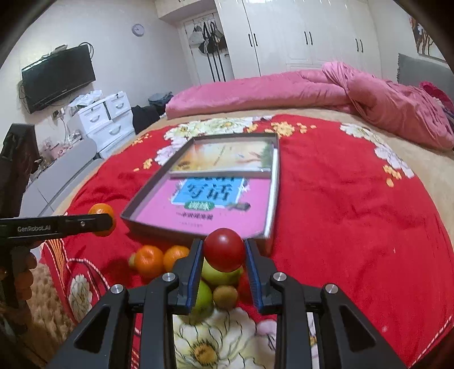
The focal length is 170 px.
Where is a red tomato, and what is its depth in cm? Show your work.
Position in the image: (224, 253)
Edges: (214, 230), (234, 270)
Size in pixels = sqrt((234 - 214)^2 + (270 - 230)^2) = 45 px
True size: about 3.0 cm
Depth = focal length * true size / size in pixels = 170 * 3.0 / 45 = 11.3 cm
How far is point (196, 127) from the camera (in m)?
0.556
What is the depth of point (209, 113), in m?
0.755
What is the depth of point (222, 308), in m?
0.154
